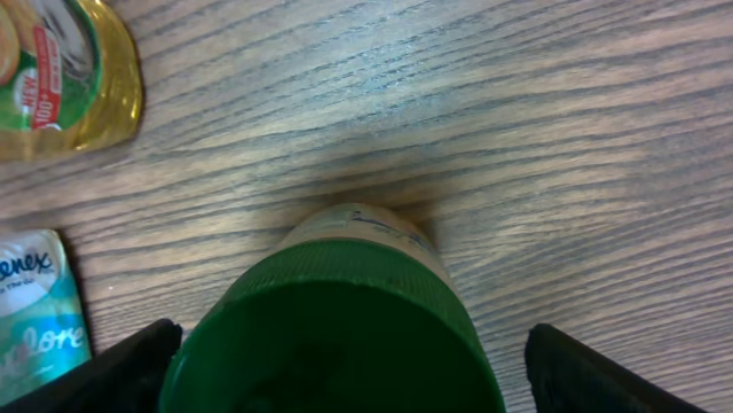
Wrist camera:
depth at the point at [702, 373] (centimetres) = 15.0
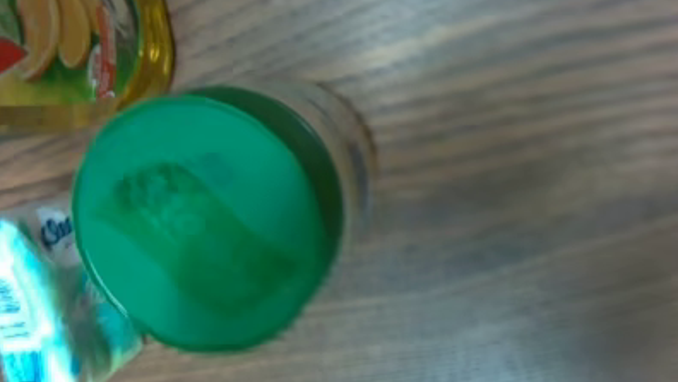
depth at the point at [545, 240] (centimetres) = 19.8
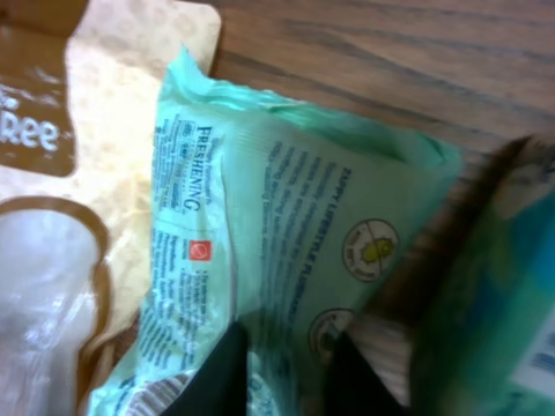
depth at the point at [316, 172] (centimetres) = 9.6
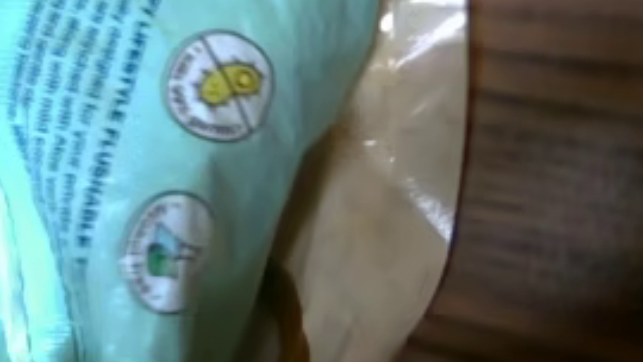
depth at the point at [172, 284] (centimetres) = 9.0
